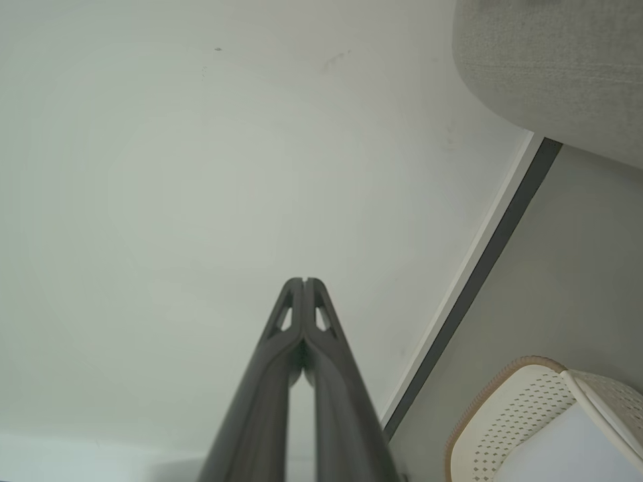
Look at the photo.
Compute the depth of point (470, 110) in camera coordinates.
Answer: About 56.3 cm.
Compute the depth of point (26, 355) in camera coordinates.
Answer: About 68.1 cm.
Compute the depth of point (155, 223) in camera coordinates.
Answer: About 58.9 cm.
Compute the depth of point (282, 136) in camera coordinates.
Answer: About 54.8 cm.
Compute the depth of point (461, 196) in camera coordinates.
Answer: About 63.3 cm.
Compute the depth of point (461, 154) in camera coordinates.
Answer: About 59.7 cm.
